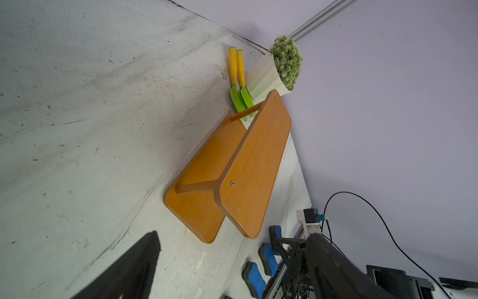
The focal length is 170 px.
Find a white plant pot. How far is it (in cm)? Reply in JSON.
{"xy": [263, 80], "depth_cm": 51.7}
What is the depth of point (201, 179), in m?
0.347
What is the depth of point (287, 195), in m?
0.624
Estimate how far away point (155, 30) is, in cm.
35.5
